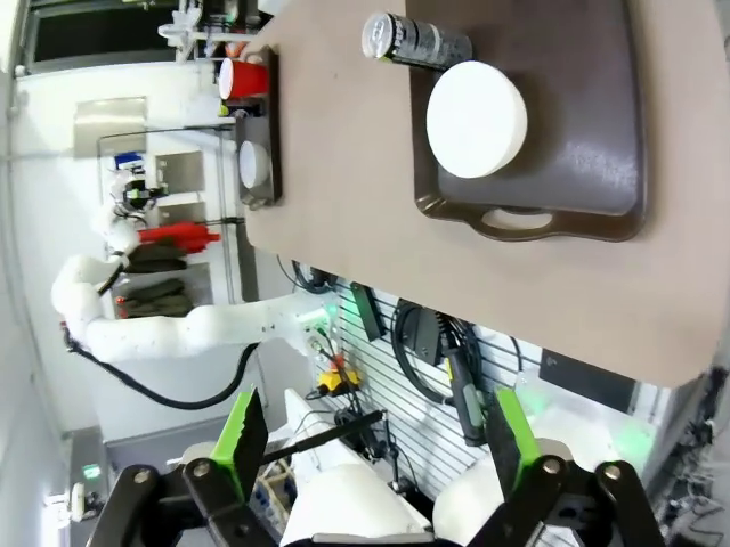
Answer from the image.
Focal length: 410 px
Q: distance between the point at (x=87, y=467) and the point at (x=576, y=369)? Measure in metres. Roughly is fine. Tell me briefly.
Looks like 4.35 meters.
Check whether the point at (x=378, y=132) lies at a greater depth than the point at (x=301, y=333). (yes/no)
no
What's the range from the camera to the point at (x=576, y=369)? Measure in metres. Roughly is fine. Tell me briefly.
0.51 meters, roughly.
Tell me if the point at (x=87, y=467) is farther away than the point at (x=623, y=84). (yes/no)
yes
How much distance separates the camera from the point at (x=59, y=111)? Measure in metres. Roughly is fine. Tell me briefly.
Roughly 2.71 meters from the viewpoint.
does the point at (x=449, y=290) sit further than 0.2 meters away from the lens
(yes/no)
yes
Straight-line distance, the point at (x=59, y=111) to the point at (x=378, y=132)? Measure in metres. Roughly is fine. Tell me briefly.
Looks like 3.74 meters.
